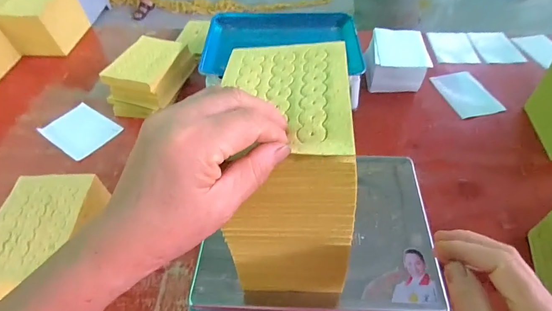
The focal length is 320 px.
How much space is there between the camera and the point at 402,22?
234.2 cm

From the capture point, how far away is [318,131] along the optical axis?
0.240 metres

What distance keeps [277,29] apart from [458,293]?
68.6 centimetres

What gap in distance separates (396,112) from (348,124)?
0.502 m

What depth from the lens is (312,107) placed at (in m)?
0.259

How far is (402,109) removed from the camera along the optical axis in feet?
2.276

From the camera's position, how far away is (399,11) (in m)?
2.292

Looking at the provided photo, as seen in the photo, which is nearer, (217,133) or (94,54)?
(217,133)

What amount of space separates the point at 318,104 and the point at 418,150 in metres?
0.438

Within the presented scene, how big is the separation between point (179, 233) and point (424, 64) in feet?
2.118

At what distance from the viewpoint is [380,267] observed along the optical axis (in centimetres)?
38.0

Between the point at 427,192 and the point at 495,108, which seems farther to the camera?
the point at 495,108

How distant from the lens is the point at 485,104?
675mm

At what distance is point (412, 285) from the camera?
14.30 inches

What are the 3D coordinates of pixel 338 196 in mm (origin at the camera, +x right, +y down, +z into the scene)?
(48, 32, 243)

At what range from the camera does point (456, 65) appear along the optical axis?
2.719ft

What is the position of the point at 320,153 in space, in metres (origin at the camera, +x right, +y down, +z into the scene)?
(0.031, -0.001, 0.219)

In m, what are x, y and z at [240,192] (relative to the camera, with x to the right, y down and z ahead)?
(-0.021, 0.022, 0.196)

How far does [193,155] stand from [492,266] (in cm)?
21.9

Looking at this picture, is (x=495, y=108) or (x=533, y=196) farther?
(x=495, y=108)

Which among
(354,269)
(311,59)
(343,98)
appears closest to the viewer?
(343,98)

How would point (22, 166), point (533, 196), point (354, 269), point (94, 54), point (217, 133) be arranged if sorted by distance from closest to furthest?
1. point (217, 133)
2. point (354, 269)
3. point (533, 196)
4. point (22, 166)
5. point (94, 54)

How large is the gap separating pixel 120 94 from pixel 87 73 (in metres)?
0.240
